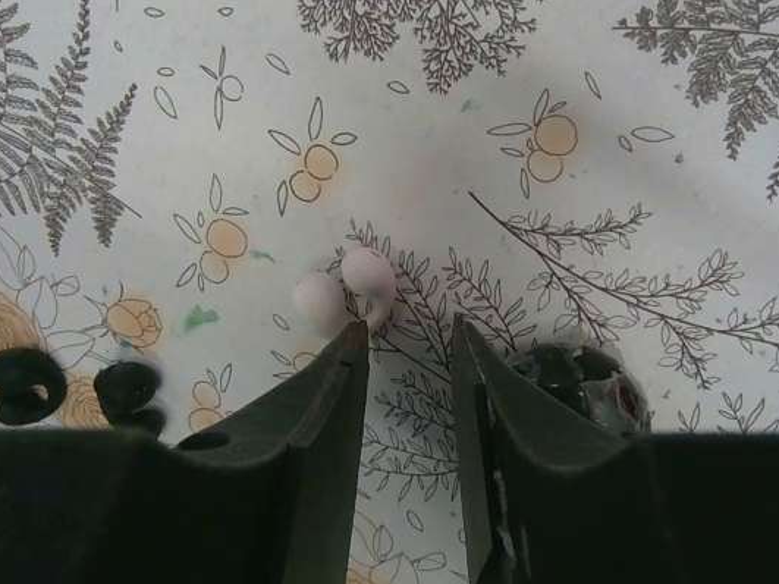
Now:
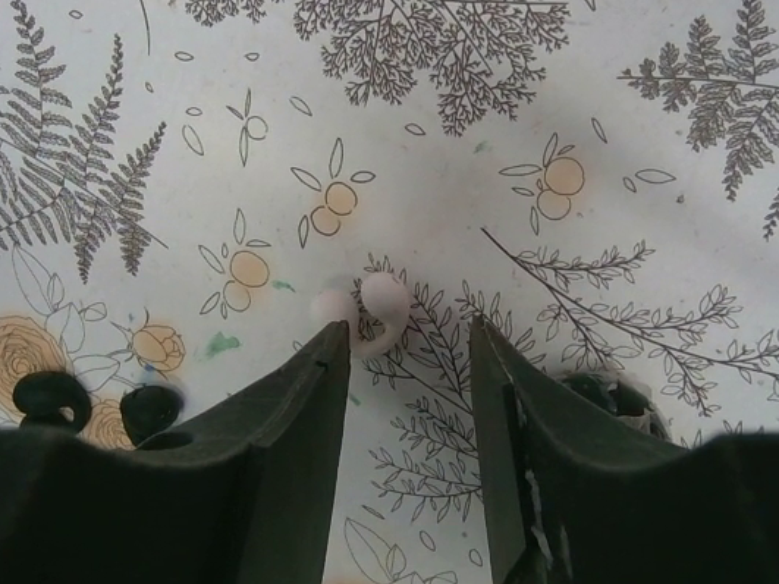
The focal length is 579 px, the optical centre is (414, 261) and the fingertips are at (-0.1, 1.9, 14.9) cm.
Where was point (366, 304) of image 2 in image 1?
[347, 278]
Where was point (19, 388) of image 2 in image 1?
out of view
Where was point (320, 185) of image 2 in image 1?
[299, 148]
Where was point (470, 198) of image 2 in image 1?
[456, 160]
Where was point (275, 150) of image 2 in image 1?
[251, 111]
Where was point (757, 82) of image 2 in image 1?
[762, 31]
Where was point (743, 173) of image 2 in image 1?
[745, 130]
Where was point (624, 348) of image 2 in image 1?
[619, 318]
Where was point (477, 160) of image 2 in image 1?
[464, 119]
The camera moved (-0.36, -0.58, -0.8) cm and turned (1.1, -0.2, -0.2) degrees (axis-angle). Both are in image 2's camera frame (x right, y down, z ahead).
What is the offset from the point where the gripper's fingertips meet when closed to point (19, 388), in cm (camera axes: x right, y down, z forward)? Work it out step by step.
Match in image 1: out of view, so can't triangulate
Depth ≈ 18.6 cm
Right of the camera ≈ -12.9 cm
Down from the camera ≈ 4.1 cm
Offset = (right, down, depth) − fingertips = (-12.9, 4.1, 18.6) − (-0.1, 1.9, 14.9) = (-12.8, 2.2, 3.7) cm
Between the fingers? no
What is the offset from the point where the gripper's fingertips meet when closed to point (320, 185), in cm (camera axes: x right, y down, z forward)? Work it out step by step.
Match in image 1: (299, 148)
Lens distortion: small
Corrected for the turn = (299, 148) rotated by (-1.1, 0.2, 0.2) degrees = (302, 159)
Disparity in y = 159 − 185 = -26 px
Pixels from centre = 159 − 261 = -102 px
Depth = (focal length × move down − pixels from centre × move ahead) ÷ disparity = (579 × (-0.58) − (-102) × (-0.8)) ÷ (-26) = (-335.82 − 81.6) ÷ (-26) = -417.42 ÷ (-26) = 16.1 cm
Right of the camera = (x − centre x) × depth ÷ focal length = (320 − 414) × 16.1 ÷ 579 = -2.6 cm
Down from the camera = (y − centre y) × depth ÷ focal length = (185 − 261) × 16.1 ÷ 579 = -2.1 cm
Offset = (right, down, depth) − fingertips = (-2.6, -2.1, 16.1) − (-0.1, 1.9, 14.9) = (-2.5, -4.0, 1.2) cm
Between the fingers? no
